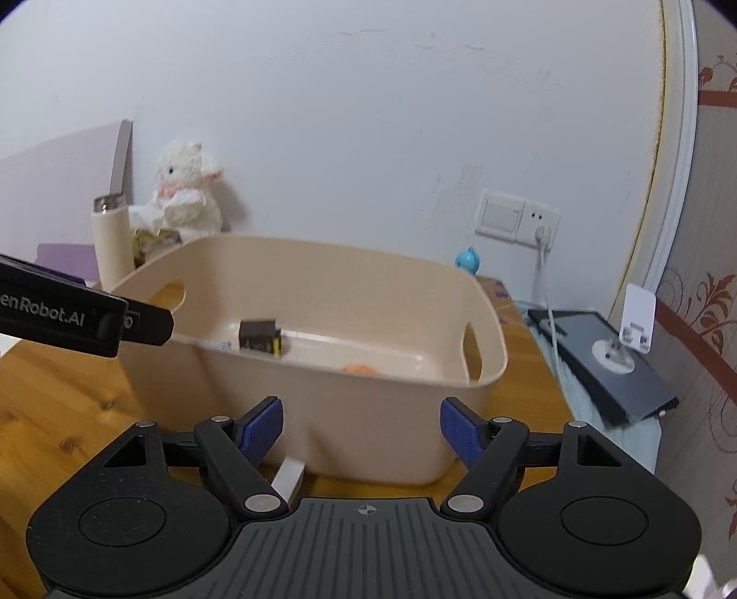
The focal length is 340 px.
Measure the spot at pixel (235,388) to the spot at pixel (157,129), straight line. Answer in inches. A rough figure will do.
29 inches

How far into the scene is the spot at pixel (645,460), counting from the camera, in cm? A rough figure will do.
43 centimetres

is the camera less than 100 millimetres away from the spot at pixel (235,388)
nope

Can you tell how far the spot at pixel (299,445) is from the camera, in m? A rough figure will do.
0.22 metres

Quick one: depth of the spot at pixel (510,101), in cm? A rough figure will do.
52 centimetres

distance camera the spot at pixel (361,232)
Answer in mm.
683 millimetres

